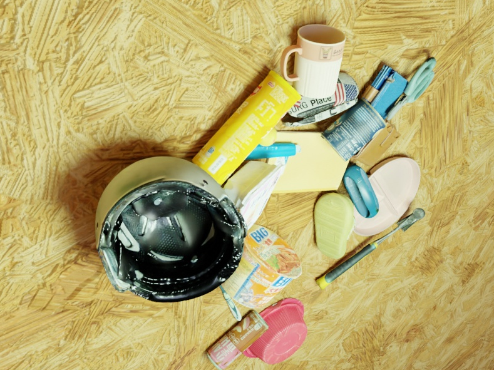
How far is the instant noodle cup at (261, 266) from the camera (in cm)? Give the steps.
Opposite edges: (230, 296), (285, 241)
Physical size ~ 15.8 cm
Size in the image = sqrt((285 - 230)**2 + (296 - 241)**2) = 78 px
Focal length ~ 570 px
Depth = focal length * physical size / size in the image = 570 * 15.8 / 78 = 115.5 cm
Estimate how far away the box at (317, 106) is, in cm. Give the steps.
Opposite edges: (285, 126), (354, 80)
Physical size ~ 15.6 cm
Size in the image = sqrt((354 - 285)**2 + (126 - 80)**2) = 83 px
Depth = focal length * physical size / size in the image = 570 * 15.6 / 83 = 107.1 cm
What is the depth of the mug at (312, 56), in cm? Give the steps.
Opposite edges: (312, 24), (312, 98)
Physical size ~ 12.9 cm
Size in the image = 98 - 24 = 74 px
Depth = focal length * physical size / size in the image = 570 * 12.9 / 74 = 99.4 cm
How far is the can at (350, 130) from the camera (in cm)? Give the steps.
Opposite edges: (334, 148), (375, 109)
Physical size ~ 11.2 cm
Size in the image = sqrt((375 - 334)**2 + (148 - 109)**2) = 57 px
Depth = focal length * physical size / size in the image = 570 * 11.2 / 57 = 112.0 cm
